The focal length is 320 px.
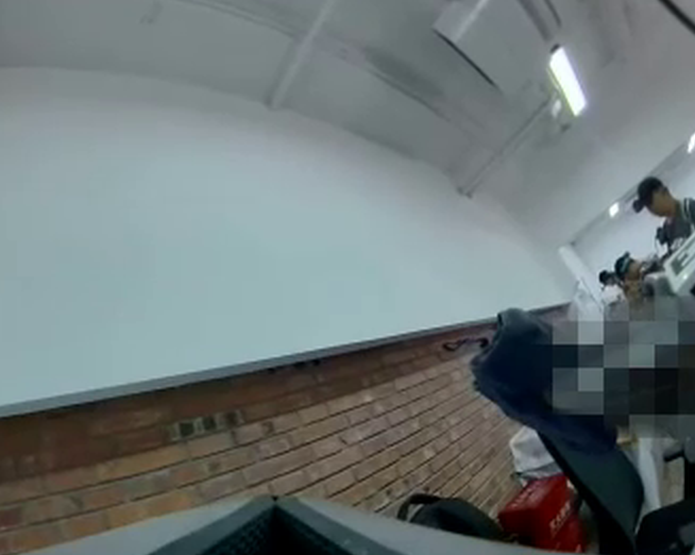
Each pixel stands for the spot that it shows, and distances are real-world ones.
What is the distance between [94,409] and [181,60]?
1.642 m

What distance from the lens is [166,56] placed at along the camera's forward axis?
1.305m

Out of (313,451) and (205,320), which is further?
(313,451)

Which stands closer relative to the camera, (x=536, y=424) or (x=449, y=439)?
(x=536, y=424)

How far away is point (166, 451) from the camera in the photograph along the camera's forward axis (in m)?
0.608

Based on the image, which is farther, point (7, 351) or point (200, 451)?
point (200, 451)

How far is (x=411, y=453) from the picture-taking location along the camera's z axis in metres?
1.092

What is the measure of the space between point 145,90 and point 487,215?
3.200 metres

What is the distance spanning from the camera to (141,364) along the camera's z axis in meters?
0.571

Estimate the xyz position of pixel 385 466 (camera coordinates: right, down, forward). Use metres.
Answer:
(0.157, 0.631, 0.988)

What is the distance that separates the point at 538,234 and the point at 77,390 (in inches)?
216.81

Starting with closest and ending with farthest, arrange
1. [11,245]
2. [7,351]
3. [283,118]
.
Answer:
1. [7,351]
2. [11,245]
3. [283,118]

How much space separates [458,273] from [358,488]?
140.4 cm

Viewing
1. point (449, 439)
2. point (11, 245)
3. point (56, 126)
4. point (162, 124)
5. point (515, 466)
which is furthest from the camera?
point (515, 466)

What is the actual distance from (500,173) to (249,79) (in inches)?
125.61

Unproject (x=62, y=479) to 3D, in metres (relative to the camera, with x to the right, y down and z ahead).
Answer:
(-0.598, 0.418, 0.419)

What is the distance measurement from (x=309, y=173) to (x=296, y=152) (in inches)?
6.48

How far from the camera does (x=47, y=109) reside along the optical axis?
0.828 metres

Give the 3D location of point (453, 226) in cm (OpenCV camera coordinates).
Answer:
(77.3, -37.9, 242.4)

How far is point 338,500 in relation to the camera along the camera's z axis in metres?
0.808

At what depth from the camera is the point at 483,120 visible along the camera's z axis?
3023 millimetres

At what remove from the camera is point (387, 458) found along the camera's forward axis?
101.6 cm

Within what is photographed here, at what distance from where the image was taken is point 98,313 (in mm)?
571
